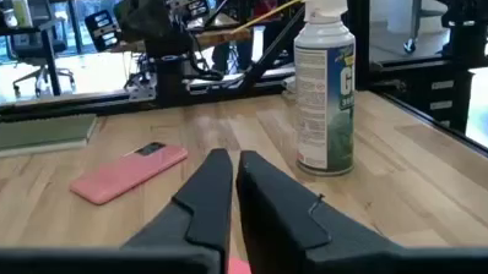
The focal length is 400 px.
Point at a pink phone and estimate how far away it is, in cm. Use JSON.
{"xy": [103, 184], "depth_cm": 49.9}
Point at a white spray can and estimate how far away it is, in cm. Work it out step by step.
Location: (326, 39)
Opposite edges: (297, 80), (353, 80)
Span in pixels = 353 - 297 = 56 px
Physical span: about 6.0 cm
Depth = focal length * physical span / span in pixels = 400 * 6.0 / 56 = 42.9 cm
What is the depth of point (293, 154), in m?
0.516
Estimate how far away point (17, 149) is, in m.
0.622
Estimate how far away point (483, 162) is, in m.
0.443
